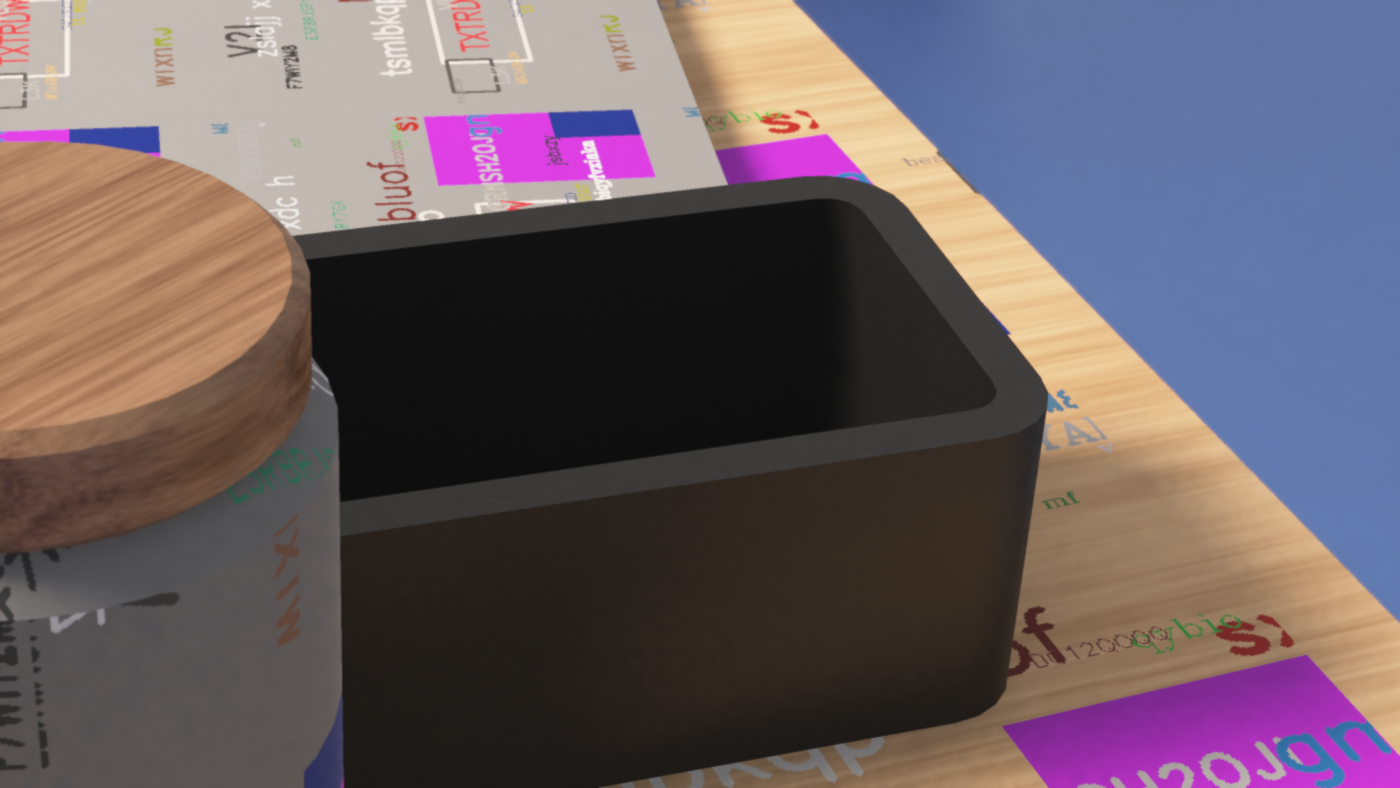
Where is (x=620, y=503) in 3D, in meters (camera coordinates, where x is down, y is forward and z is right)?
(0.016, 0.411, -0.011)

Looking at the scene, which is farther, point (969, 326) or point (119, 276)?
point (969, 326)

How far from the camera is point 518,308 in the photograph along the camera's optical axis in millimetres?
478

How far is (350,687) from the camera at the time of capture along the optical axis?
413mm

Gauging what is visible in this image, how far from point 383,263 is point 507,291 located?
22 mm

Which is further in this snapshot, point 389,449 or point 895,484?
point 389,449

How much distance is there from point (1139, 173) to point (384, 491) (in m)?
1.94

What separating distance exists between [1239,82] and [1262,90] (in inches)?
0.89

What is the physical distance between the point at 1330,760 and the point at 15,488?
24.3cm

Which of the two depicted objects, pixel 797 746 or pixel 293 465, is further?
pixel 797 746

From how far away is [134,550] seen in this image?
29.7 centimetres

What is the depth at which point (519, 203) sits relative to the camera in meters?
0.57

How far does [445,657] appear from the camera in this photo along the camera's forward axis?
16.36 inches

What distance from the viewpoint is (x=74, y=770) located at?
0.30m

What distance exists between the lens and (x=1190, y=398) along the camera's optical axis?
2090mm

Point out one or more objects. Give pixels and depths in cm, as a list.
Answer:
- bin (677, 550): 41.9 cm

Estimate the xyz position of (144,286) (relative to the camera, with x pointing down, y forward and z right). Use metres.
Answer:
(-0.012, 0.309, -0.060)

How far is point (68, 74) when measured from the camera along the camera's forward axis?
0.60m
